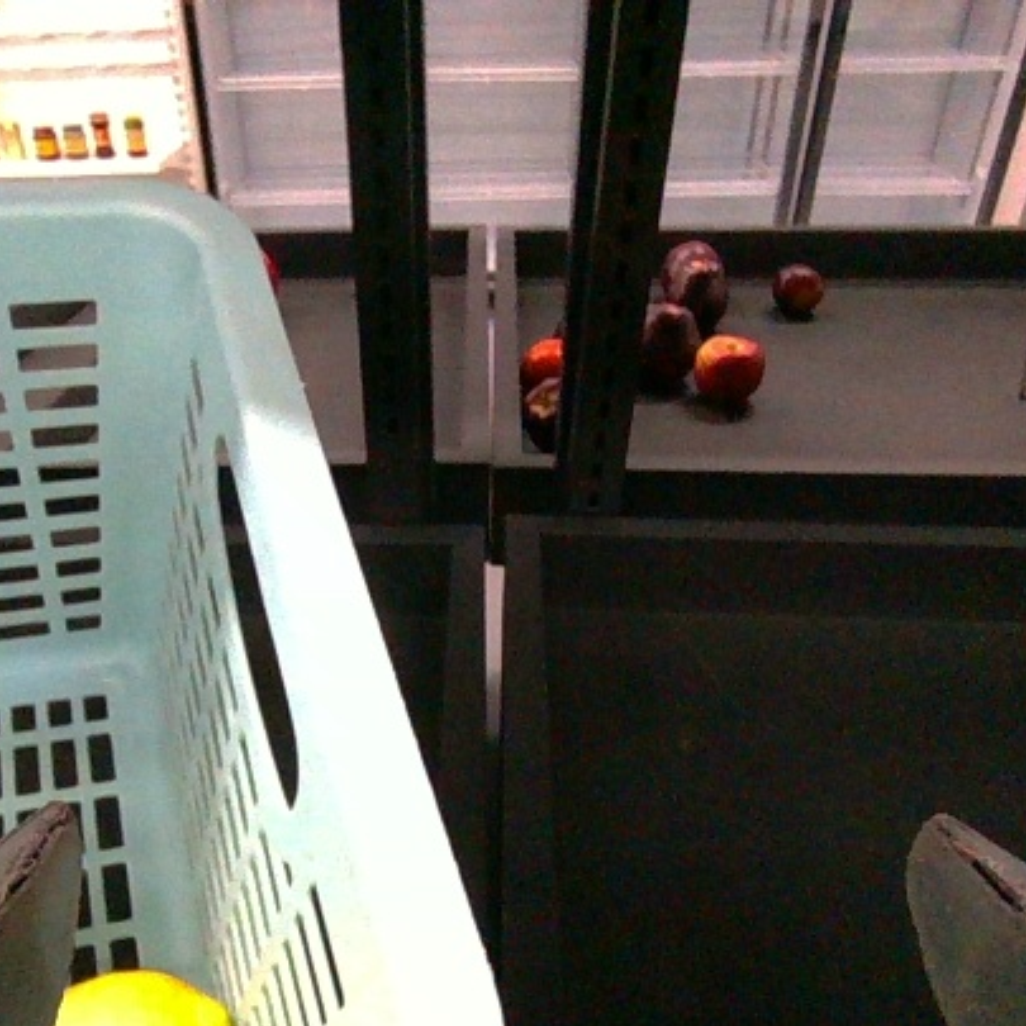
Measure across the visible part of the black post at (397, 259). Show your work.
Actual span: about 5.2 cm
Edge pixels: (355, 261), (428, 259)
Span in pixels = sqrt((428 - 355)^2 + (261 - 259)^2) = 73 px
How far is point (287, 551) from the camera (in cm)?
22.3
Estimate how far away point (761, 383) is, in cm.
105.1
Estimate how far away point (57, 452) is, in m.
0.341
